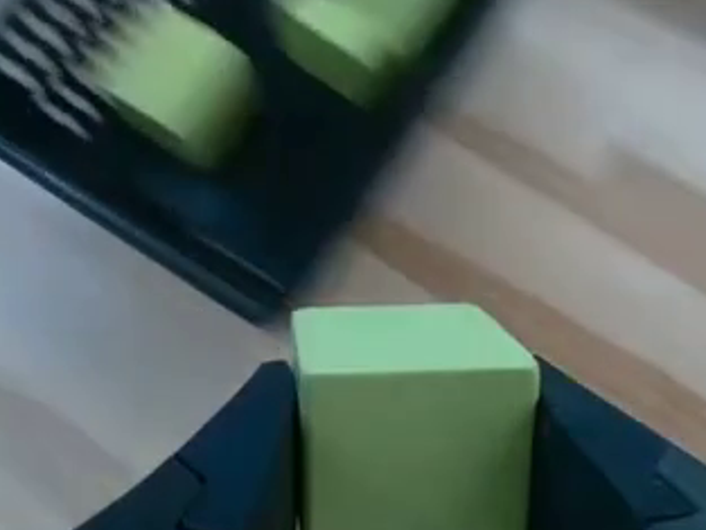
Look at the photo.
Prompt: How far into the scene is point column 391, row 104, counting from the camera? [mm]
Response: 230 mm

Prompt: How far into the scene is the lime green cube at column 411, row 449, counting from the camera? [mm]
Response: 92 mm

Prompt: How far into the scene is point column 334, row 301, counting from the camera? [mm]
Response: 219 mm

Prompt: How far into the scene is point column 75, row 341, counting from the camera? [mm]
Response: 218 mm

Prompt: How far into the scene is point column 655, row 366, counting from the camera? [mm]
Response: 213 mm

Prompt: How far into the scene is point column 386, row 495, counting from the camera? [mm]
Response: 93 mm

